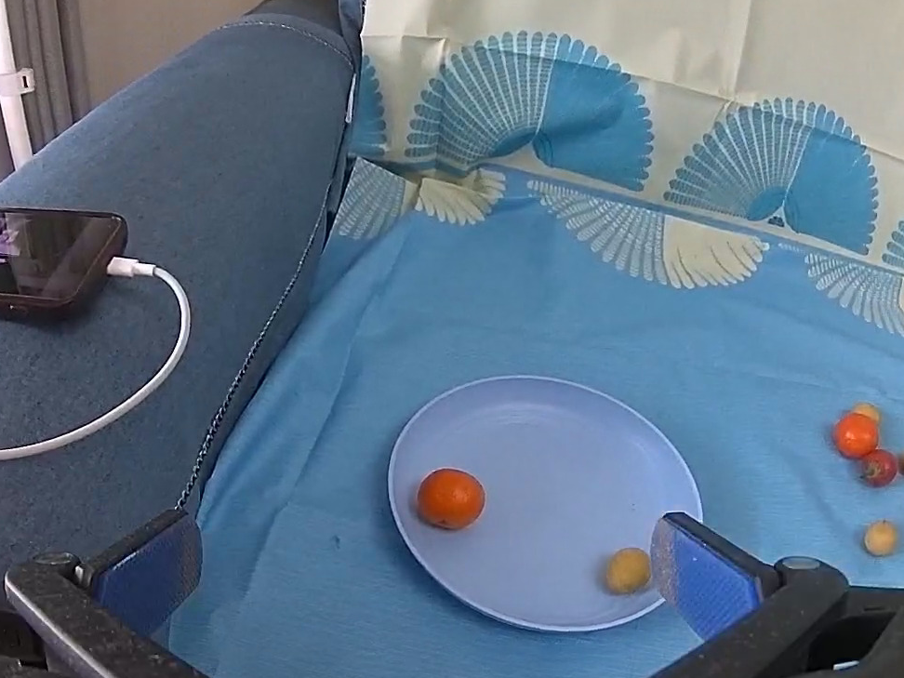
(1) If this photo is mirrored horizontally, which side of the orange @ (452, 499) will the phone be on, right or left?
Solution: right
(2) After turning the printed photo 360 degrees, which side of the phone is the orange @ (452, 499) on, left or right?
Solution: right
